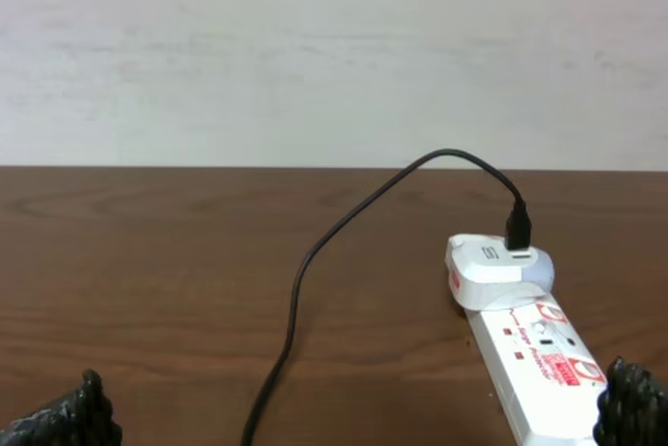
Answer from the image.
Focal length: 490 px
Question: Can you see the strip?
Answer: Yep

